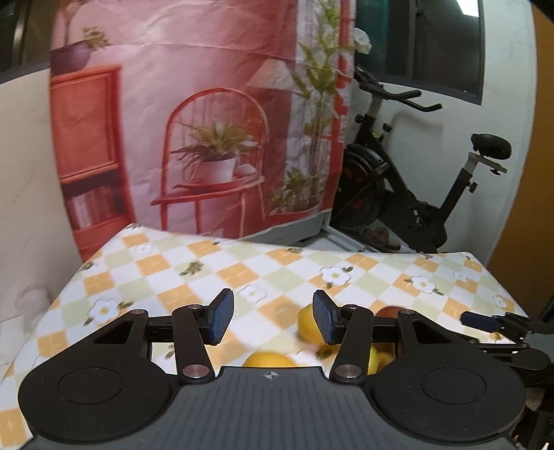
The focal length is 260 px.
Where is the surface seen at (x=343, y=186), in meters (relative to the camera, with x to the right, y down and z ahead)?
(0.413, -0.271, 1.434)

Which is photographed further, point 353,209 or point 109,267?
point 353,209

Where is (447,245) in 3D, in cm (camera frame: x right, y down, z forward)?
(104.8, 7.2, 128.4)

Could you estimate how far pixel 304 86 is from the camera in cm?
95.6

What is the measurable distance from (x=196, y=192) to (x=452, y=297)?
815 millimetres

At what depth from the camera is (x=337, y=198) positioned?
1493 mm

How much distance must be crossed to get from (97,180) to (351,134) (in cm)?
127.7

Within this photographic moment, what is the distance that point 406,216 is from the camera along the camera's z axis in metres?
1.198

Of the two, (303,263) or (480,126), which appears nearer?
(303,263)

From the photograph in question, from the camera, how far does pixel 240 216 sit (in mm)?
1044

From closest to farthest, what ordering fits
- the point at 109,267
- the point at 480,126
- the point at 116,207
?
the point at 109,267 < the point at 116,207 < the point at 480,126

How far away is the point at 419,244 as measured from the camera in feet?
3.889

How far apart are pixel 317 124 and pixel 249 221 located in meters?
0.543

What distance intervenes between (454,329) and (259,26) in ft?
3.376

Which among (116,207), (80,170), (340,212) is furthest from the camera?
(340,212)

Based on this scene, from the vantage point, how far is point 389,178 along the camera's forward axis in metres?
1.239

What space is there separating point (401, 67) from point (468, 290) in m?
1.563

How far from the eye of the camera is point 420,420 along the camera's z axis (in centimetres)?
3.8

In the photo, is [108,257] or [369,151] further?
[369,151]

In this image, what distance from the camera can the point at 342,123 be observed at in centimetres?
120.0

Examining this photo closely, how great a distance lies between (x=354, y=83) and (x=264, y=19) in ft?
2.348

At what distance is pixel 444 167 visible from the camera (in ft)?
3.867

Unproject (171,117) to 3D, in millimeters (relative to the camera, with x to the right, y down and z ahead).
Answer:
(-304, -354, 690)
